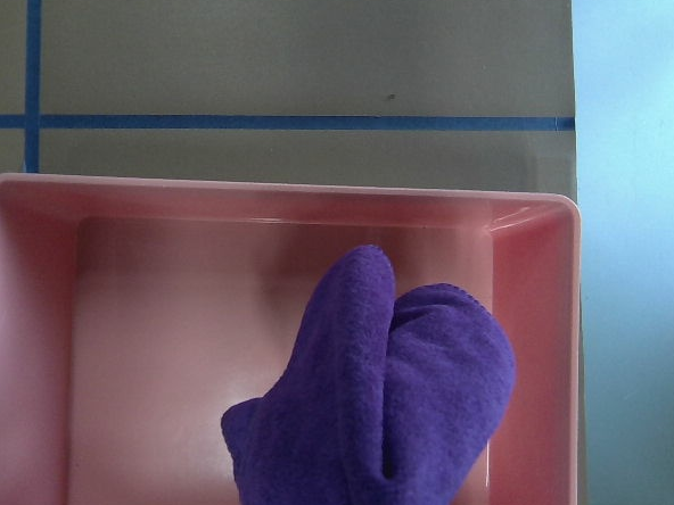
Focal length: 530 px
how much behind the pink tray near (270, 190) is the point at (100, 10)
=> 98 millimetres
Distance from camera to the point at (2, 5): does it exceed 580 millimetres?
=> no
What's the as-the-crow-flies distance from the pink tray near (270, 190) to the point at (372, 137)?
=> 140 millimetres
I want to know how far the point at (372, 137) is from the camera.
=> 399 millimetres
how far is the point at (551, 85) from the point at (482, 272) in real life
=> 156 millimetres
Where along the depth axis is the point at (420, 270), counting from the camera?
=> 394 millimetres
How far is the point at (551, 85) from where the picture was taken?
=> 412 millimetres
